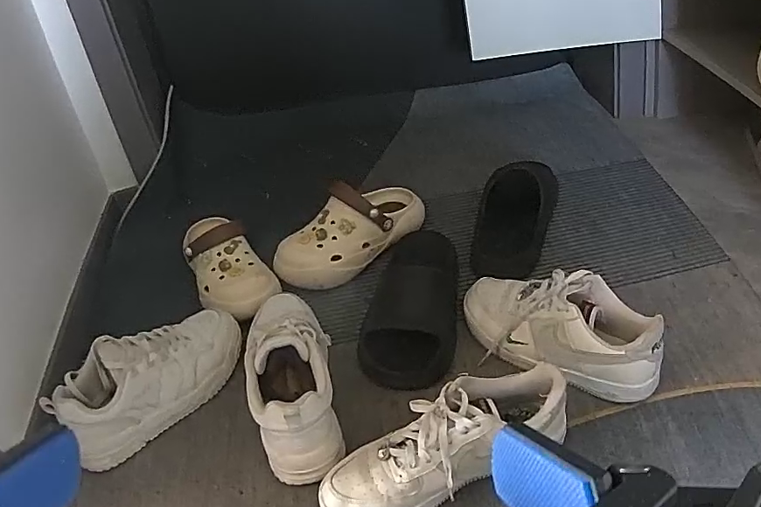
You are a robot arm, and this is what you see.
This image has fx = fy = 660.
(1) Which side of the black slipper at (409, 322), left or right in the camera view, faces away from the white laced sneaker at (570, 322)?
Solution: left
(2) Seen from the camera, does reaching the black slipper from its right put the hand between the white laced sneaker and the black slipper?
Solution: yes
